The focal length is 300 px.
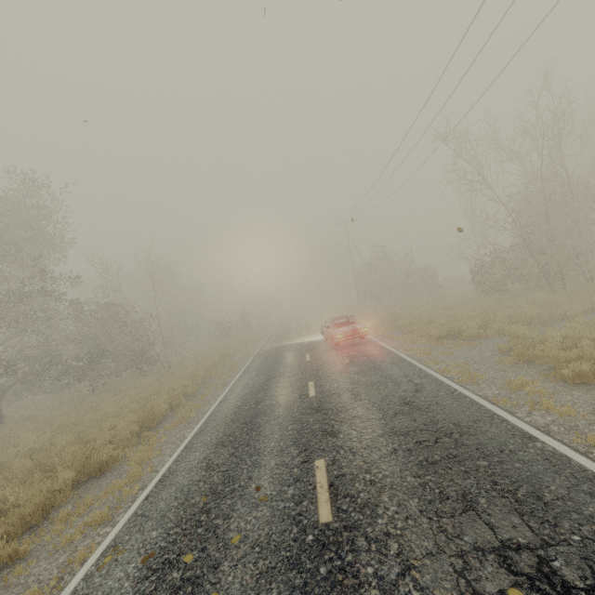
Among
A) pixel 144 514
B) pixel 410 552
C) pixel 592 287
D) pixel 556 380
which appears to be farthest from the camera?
pixel 592 287

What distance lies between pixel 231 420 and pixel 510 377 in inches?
293

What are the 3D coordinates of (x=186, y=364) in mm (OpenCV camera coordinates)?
(-8169, 4956, 21875)

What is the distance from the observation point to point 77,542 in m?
5.25

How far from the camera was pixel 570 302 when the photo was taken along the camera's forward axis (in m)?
13.0

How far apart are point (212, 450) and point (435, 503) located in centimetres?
508

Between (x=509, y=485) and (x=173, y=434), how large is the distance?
29.0 feet

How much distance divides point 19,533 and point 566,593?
8655mm

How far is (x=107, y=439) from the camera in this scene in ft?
31.2

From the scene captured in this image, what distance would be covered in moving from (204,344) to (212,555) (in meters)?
34.0

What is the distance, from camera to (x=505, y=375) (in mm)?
7836

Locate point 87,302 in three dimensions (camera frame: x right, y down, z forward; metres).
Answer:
(-15.66, 0.38, 22.22)

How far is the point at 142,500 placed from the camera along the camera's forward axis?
5766mm

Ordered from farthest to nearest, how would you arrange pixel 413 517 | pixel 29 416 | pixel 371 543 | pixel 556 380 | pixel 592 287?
pixel 29 416, pixel 592 287, pixel 556 380, pixel 413 517, pixel 371 543

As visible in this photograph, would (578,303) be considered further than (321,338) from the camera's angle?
No

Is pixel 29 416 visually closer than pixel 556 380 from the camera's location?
No

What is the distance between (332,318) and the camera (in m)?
16.3

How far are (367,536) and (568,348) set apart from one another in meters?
9.04

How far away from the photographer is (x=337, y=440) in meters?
6.01

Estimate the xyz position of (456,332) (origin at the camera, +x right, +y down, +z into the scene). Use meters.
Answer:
(6.87, 1.51, 12.90)

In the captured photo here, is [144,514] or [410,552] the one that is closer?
[410,552]

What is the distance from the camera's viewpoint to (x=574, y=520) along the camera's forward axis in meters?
3.24

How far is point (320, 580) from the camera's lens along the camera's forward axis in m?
3.17
